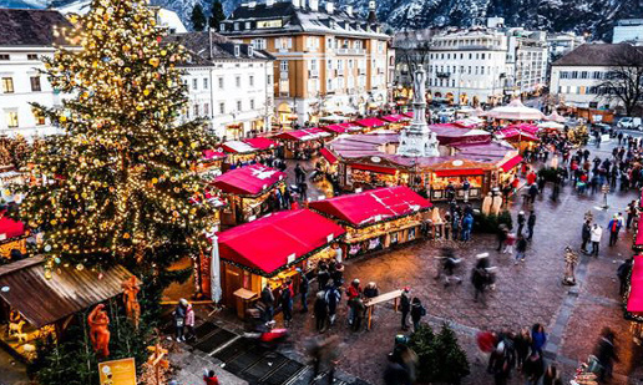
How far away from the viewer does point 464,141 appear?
33310mm

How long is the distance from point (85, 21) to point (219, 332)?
9.32 m

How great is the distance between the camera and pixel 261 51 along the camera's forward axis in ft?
169

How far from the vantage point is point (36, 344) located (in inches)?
451

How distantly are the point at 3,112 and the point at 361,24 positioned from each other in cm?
4993

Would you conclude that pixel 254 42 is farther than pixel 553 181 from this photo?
Yes

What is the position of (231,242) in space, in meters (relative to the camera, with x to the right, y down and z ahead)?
(-2.84, 1.51, 14.58)

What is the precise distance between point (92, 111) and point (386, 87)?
2699 inches

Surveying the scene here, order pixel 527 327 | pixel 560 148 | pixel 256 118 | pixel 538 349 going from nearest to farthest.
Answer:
pixel 538 349
pixel 527 327
pixel 560 148
pixel 256 118

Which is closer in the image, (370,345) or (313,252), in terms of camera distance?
(370,345)

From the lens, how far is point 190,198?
13679mm

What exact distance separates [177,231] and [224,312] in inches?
124

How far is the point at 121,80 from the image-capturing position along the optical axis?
1200cm

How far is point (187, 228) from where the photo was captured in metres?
13.5

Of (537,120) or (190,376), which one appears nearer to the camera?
(190,376)

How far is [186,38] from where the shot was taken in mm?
46462

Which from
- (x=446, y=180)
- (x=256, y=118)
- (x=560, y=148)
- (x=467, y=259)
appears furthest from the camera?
(x=256, y=118)

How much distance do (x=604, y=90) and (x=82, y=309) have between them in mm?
78081

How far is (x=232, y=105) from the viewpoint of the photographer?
149 feet

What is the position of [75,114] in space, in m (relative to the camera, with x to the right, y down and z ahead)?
(-6.62, -2.13, 12.21)

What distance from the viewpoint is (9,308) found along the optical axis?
12.7 metres

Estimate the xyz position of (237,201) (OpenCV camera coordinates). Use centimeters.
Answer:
(-414, 37, 2272)

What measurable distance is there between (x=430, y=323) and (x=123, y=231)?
30.2ft
